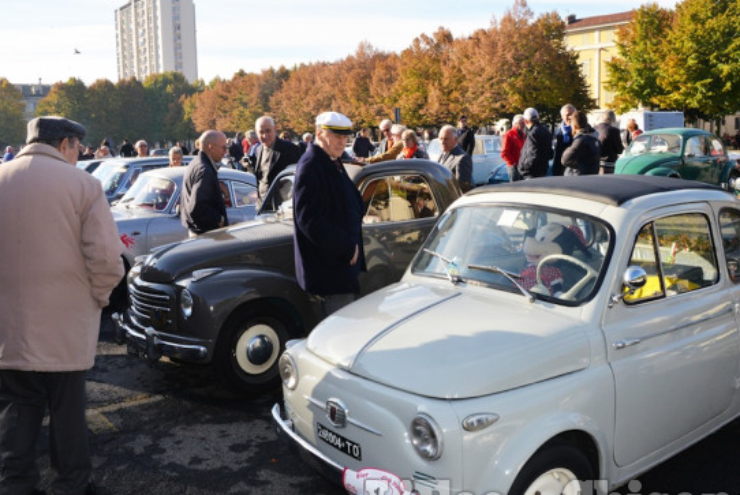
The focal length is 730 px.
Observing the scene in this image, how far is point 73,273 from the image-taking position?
376 cm

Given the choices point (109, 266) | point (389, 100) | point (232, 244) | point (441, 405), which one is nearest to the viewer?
point (441, 405)

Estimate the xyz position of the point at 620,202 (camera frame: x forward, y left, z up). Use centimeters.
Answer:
(392, -136, 24)

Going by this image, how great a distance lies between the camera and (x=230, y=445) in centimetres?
491

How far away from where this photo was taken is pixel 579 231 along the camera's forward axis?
3.92 m

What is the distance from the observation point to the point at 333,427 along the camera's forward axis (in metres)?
3.54

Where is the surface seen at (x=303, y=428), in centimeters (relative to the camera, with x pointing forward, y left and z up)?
(381, 35, -95)

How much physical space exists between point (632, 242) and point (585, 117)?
6.70 m

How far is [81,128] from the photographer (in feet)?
13.2

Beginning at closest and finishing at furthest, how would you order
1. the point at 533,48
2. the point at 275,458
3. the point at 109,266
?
the point at 109,266 < the point at 275,458 < the point at 533,48

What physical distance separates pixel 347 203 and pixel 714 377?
2563 mm

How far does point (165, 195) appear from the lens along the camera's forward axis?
9.14m

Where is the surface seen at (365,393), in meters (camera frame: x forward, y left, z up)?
(3.38, 0.02, -0.68)

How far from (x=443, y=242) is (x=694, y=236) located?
1.48 m

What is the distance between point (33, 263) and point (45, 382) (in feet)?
2.17

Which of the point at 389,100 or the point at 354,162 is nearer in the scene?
the point at 354,162

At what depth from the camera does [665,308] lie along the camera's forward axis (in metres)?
3.86

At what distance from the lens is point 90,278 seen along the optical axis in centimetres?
383

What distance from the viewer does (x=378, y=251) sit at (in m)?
6.40

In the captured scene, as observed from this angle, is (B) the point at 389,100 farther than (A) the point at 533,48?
Yes

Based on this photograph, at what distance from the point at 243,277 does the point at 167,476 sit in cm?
181

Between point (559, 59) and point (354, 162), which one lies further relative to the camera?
point (559, 59)

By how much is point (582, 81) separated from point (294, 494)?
183 feet
